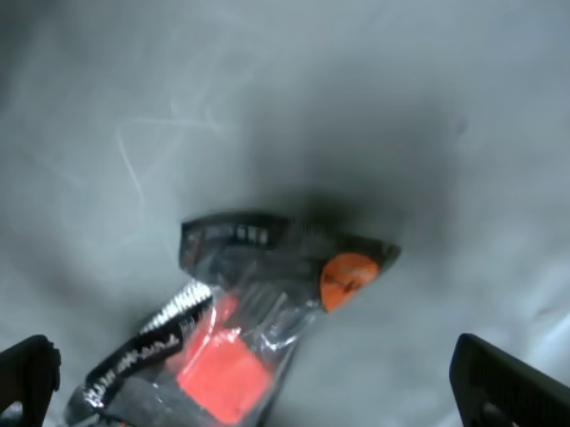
Q1. Tell me if the crinkly packet seen at column 228, row 315 is beyond 5cm from the camera.
a. Yes
b. No
A1. a

Q2. Determine whether the spot at pixel column 370, row 193 is located at a distance greater than 20cm from the camera.
a. No
b. Yes
A2. a

Q3. I want to know how far the spot at pixel column 348, row 148 is from the camera.
a. 13.2cm
b. 8.4cm
A3. a

Q4. Check: the spot at pixel column 348, row 142 nearer than 7cm to camera?
a. Yes
b. No
A4. b

Q5. In this image, which is closer: the spot at pixel column 18, row 337 or the spot at pixel column 256, row 15?
a. the spot at pixel column 18, row 337
b. the spot at pixel column 256, row 15
A5. b

